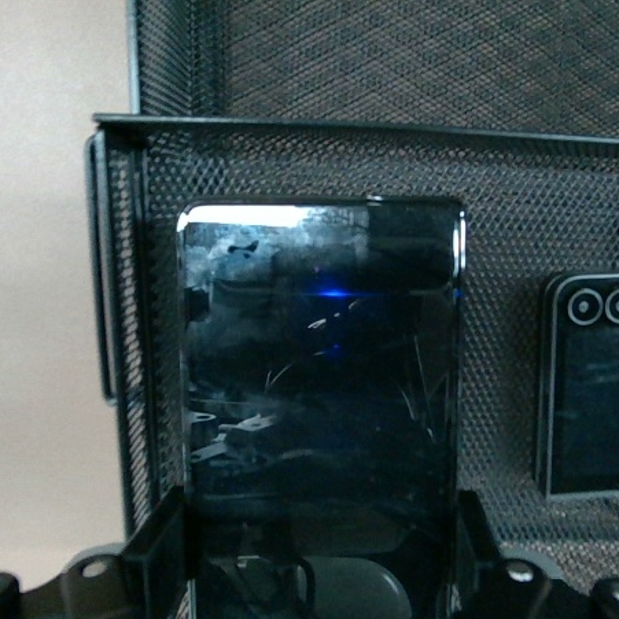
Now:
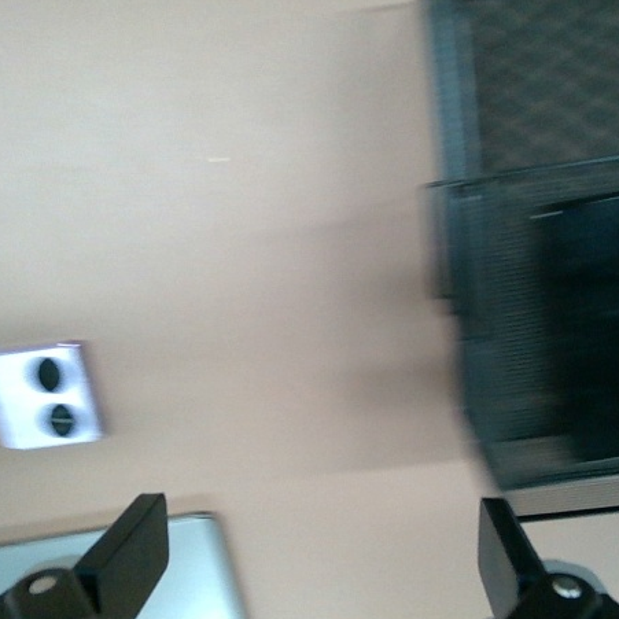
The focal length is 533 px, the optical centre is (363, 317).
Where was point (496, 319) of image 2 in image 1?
[176, 376]
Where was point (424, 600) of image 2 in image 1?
out of view
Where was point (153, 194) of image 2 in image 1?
out of view
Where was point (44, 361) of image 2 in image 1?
out of view
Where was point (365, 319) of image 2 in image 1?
hidden
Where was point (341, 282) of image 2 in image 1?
[69, 284]
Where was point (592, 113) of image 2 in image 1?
[441, 104]
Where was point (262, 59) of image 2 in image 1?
out of view
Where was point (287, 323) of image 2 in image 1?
out of view
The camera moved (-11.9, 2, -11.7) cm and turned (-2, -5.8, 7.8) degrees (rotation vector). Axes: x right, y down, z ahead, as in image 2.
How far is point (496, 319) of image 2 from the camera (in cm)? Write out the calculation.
Match in image 1: (176, 376)
Lens distortion: small
With the camera's turn undone = (176, 376) rotated by (2, 5.8, -7.8) degrees = (243, 376)
Parallax in x = 243 - 496 = -253 px
Pixels from centre = 243 - 363 = -120 px
Depth = (focal length × move right - pixels from centre × move ahead) / parallax = (533 × (-11.9) - (-120) × (-11.7)) / (-253) = (-6342.7 - 1404) / (-253) = -7746.7 / (-253) = 30.6 cm
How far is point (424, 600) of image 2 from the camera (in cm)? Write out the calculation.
Match in image 1: out of view, so can't triangulate
Depth by eye ≈ 49.7 cm
